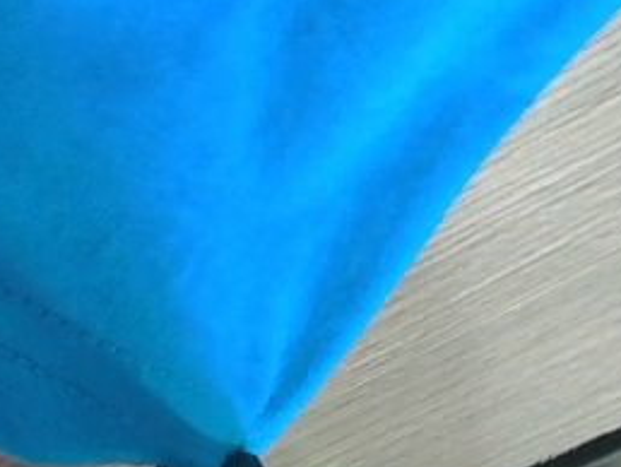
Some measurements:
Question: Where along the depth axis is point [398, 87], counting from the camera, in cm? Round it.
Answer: 14 cm

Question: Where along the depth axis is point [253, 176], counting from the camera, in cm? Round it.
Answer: 14 cm

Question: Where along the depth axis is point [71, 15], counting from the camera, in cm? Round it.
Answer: 12 cm

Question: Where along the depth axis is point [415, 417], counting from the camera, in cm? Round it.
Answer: 25 cm

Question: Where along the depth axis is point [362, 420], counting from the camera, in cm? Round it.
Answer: 24 cm

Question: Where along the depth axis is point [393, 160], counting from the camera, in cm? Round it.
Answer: 15 cm

